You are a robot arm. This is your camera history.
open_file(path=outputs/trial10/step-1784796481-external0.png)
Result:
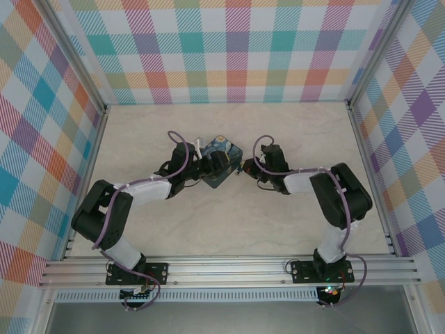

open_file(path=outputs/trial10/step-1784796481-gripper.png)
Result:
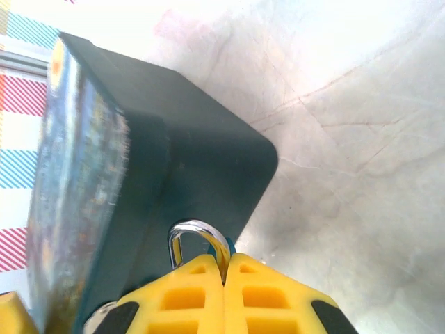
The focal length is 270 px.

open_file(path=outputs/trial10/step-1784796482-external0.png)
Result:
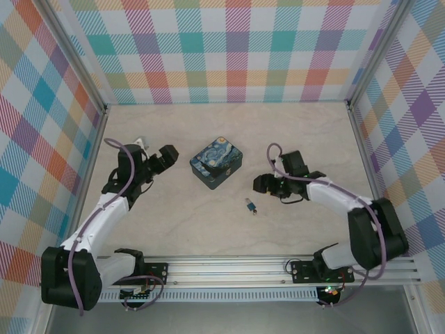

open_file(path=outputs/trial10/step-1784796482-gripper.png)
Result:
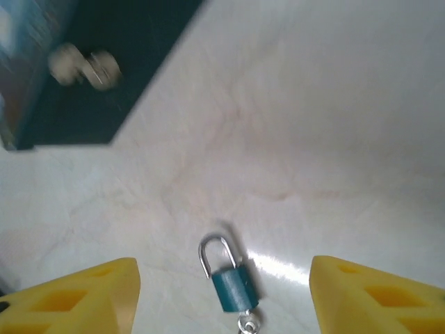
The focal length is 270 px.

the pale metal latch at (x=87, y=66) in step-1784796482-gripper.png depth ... 6.3 inches
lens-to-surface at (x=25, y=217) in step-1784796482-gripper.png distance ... 14.7 inches
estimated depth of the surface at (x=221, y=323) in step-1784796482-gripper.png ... 7.2 inches
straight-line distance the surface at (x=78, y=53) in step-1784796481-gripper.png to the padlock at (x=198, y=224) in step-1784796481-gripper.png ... 3.6 inches
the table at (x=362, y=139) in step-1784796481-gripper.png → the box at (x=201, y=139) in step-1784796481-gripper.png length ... 2.3 inches
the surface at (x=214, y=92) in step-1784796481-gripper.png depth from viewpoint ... 6.5 inches
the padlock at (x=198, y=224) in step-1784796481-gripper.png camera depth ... 3.8 inches
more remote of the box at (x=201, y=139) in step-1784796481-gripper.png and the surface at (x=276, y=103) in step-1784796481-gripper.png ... The surface at (x=276, y=103) in step-1784796481-gripper.png
